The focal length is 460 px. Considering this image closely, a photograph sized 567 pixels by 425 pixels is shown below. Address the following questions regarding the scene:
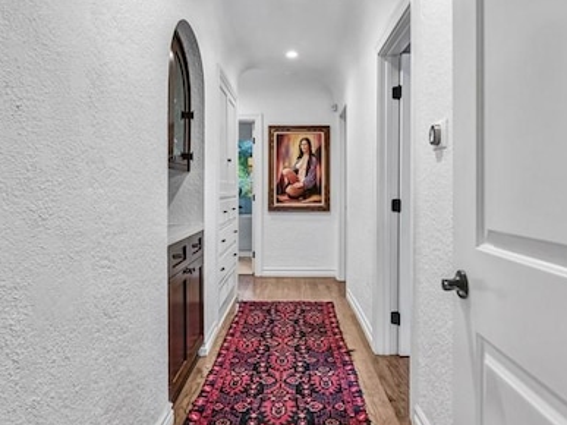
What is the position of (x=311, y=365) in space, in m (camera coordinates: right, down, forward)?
(0.17, 0.91, 2.80)

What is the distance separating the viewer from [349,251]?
14.5 feet

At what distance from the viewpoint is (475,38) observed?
859 mm

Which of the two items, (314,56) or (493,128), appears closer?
(493,128)

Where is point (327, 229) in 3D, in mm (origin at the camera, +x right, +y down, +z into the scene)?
(557, 201, 5730)

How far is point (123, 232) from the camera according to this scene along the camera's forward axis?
1.52m

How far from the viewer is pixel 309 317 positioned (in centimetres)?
389

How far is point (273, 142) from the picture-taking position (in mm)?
5638

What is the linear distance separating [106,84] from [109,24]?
183mm

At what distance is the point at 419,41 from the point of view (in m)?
1.92

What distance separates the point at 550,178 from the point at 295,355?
8.28 ft

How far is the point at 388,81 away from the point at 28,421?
8.42 ft

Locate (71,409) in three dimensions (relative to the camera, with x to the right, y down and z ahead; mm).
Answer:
(-521, 481, 1166)

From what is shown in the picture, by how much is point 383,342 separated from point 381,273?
0.44 m

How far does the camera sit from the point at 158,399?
6.32 feet

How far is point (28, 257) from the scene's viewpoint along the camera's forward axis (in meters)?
0.97

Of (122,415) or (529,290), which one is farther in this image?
(122,415)

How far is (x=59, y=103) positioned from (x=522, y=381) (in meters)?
1.10

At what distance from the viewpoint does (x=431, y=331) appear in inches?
72.5

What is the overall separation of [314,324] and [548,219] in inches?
123

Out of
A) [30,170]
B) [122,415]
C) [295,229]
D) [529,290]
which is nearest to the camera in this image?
[529,290]

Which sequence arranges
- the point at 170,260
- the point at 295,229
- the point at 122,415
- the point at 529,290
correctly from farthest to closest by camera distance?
the point at 295,229 → the point at 170,260 → the point at 122,415 → the point at 529,290
